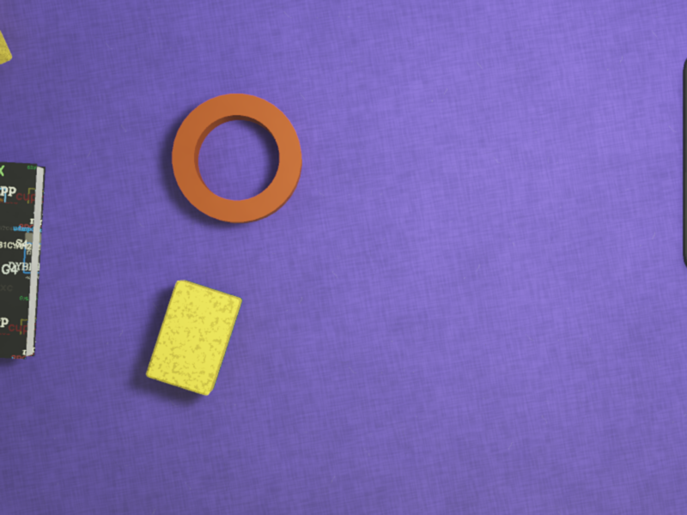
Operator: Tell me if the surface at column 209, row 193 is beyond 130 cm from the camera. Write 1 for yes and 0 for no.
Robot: 0
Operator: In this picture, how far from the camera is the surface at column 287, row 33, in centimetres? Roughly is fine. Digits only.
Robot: 72
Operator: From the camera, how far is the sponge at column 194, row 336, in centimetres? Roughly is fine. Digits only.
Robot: 69
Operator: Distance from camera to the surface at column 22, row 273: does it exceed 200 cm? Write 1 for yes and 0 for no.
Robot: 0
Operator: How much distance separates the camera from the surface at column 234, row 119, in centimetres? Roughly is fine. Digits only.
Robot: 72
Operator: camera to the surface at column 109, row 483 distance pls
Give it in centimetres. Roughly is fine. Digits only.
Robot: 72
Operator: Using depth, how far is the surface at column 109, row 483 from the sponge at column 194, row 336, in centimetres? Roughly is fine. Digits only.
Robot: 16
